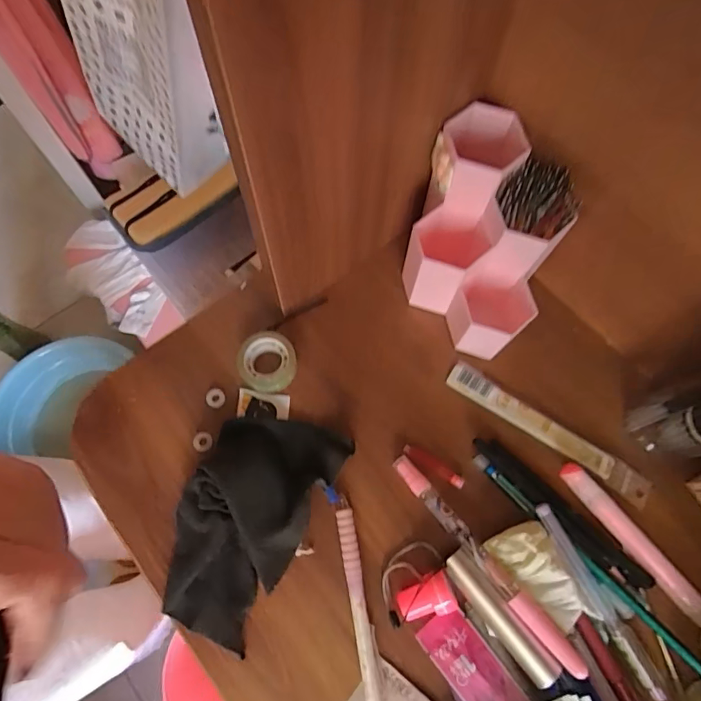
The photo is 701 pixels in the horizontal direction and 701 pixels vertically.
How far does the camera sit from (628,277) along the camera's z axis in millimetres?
352

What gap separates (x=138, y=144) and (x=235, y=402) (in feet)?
0.68

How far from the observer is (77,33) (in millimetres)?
280

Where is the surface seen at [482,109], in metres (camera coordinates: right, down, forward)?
(0.097, -0.178, 0.340)

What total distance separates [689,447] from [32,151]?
1.79 m

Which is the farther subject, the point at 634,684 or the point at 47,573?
the point at 634,684

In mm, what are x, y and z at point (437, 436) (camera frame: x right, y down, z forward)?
(70, 69, 369)

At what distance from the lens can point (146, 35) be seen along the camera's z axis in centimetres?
23.7

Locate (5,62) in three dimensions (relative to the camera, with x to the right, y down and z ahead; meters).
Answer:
(-0.604, -0.505, 0.807)

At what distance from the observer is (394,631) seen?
320 mm

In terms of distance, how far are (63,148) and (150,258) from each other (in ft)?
1.43

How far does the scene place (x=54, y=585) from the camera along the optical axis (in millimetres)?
167

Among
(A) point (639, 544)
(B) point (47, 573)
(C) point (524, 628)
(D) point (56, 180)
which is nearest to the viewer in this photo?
(B) point (47, 573)

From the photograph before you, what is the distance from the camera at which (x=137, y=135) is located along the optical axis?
328 millimetres

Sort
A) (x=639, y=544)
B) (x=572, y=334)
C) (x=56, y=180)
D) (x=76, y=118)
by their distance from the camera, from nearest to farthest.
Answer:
(x=639, y=544) → (x=572, y=334) → (x=76, y=118) → (x=56, y=180)

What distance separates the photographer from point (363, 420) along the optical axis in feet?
1.23

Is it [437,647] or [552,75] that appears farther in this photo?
[552,75]

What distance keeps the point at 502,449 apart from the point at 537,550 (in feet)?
0.25

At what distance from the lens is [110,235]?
109.2 cm

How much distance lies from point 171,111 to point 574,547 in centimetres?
39.5

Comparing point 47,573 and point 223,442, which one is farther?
point 223,442

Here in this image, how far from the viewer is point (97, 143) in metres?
0.96

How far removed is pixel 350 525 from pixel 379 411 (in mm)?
91
